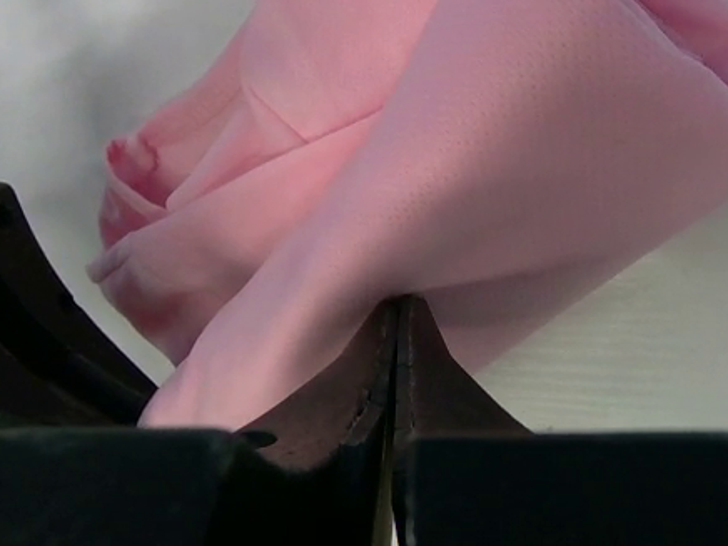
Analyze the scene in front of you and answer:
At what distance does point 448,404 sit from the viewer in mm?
87

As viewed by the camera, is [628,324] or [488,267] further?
[628,324]

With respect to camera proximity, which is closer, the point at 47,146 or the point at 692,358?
the point at 692,358

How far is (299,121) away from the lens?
20.5 centimetres

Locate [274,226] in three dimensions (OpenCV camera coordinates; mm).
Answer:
(-28, -15, 217)

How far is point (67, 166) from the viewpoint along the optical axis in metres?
0.294

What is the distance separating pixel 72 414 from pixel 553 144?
0.151 meters

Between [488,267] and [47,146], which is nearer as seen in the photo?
[488,267]

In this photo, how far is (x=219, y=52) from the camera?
22.6 centimetres

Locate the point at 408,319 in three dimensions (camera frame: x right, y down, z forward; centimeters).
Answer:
(0.9, 0.9, 12.8)

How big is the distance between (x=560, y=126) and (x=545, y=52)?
15mm

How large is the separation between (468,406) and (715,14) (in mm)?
115

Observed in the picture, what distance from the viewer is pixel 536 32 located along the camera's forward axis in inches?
4.67

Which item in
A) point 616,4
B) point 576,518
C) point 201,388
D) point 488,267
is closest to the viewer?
point 576,518

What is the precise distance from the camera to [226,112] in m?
0.228

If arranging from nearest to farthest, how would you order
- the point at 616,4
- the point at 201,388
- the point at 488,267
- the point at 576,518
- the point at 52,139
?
the point at 576,518
the point at 616,4
the point at 488,267
the point at 201,388
the point at 52,139

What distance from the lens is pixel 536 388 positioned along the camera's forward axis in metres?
0.214

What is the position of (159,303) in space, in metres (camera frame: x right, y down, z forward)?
(-0.071, 0.010, 0.241)

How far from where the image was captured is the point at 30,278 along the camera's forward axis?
198mm

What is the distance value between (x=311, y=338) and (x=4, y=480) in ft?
0.381

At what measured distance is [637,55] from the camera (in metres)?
0.117

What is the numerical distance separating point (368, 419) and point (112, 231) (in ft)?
0.721

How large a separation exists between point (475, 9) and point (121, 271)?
0.528ft
